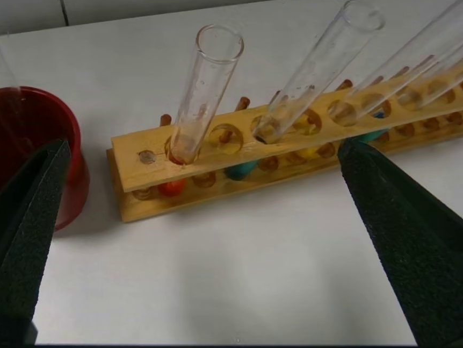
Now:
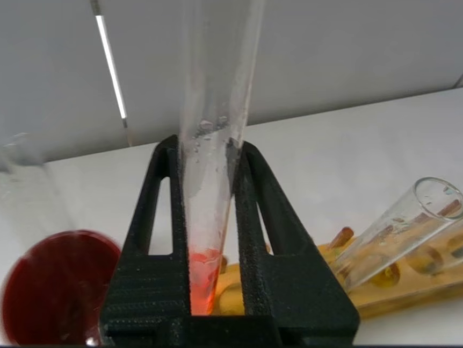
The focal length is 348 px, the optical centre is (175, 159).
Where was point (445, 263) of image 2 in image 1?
[357, 116]
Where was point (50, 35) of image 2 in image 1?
out of view
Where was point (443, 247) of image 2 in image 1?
[358, 103]
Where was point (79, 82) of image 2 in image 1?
out of view
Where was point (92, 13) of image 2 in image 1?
out of view
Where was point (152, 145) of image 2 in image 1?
[93, 25]
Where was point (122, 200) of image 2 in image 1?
[63, 78]
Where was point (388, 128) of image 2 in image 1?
[321, 20]
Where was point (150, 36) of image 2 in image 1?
out of view
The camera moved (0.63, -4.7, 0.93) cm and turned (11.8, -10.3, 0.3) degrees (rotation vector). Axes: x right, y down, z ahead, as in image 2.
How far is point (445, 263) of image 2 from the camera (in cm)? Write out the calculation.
Same point in image 1: (357, 116)
Lens distortion: small
Without the rotation = (357, 116) rotated by (-11.8, 10.3, -0.3) degrees = (445, 186)
Shift in y = 186 − 263 = -77 px
Pixels from centre = 186 − 159 = 27 px
Depth = (focal length × move down − pixels from centre × move ahead) / shift = (348 × (-4.7) − 27 × 0.93) / (-77) = (-1635.6 − 25.11) / (-77) = -1660.71 / (-77) = 21.6 cm
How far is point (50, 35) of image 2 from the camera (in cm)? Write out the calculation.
Same point in image 1: out of view, so can't triangulate
Depth ≈ 27.8 cm
